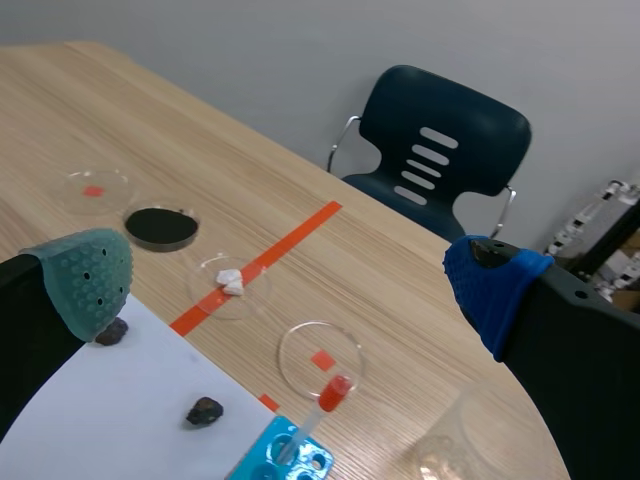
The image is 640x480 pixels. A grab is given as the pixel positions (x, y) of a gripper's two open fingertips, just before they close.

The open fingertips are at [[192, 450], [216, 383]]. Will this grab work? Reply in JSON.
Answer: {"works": true}

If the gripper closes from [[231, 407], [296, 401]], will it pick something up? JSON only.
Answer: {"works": false, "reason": "misses"}

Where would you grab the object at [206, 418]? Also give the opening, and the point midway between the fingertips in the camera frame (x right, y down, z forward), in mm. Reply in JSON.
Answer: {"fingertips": [[199, 438], [209, 392]], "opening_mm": 39, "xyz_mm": [-102, 149, 327]}

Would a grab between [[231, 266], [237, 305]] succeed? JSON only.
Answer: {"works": true}

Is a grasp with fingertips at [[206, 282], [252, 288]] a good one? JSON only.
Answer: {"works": true}

